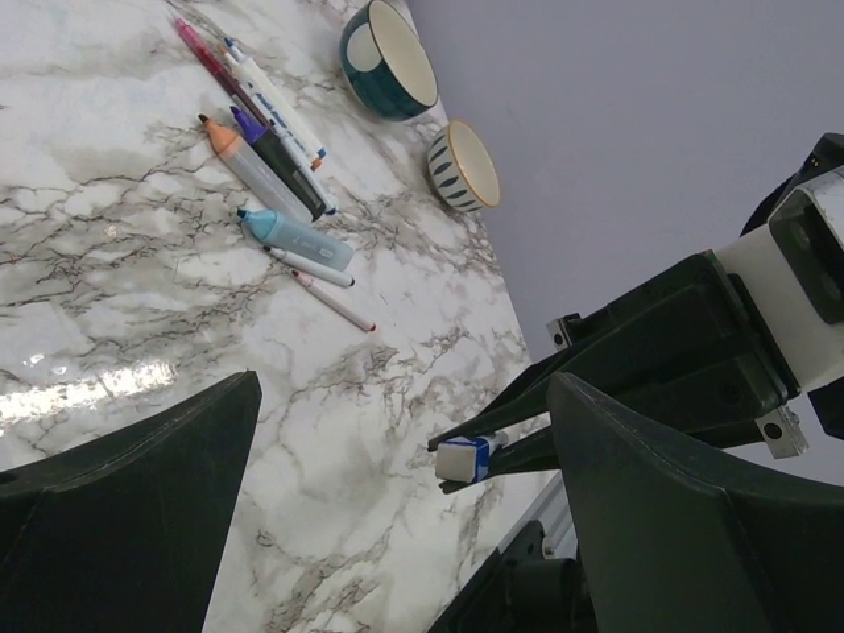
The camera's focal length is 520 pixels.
Distance from the claw tips to the blue cap is estimated at 6.7 cm.
